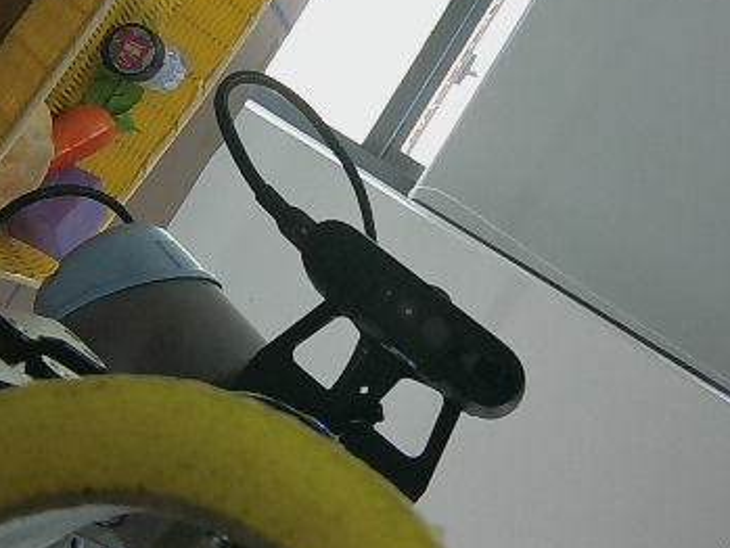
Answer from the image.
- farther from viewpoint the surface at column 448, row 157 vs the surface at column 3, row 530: surface at column 448, row 157
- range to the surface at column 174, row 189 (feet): 4
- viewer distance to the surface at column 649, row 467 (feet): 8
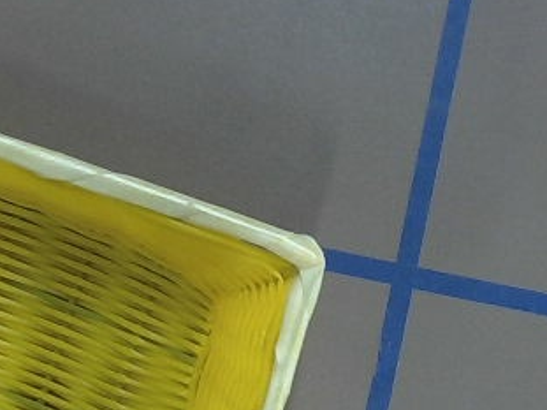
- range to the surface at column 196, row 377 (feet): 1
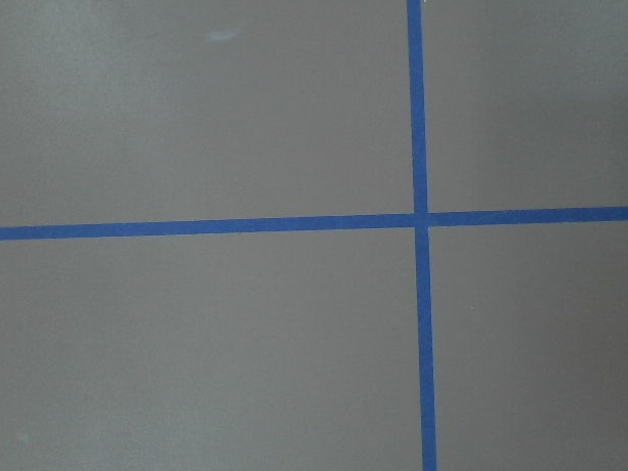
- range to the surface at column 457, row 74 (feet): 1
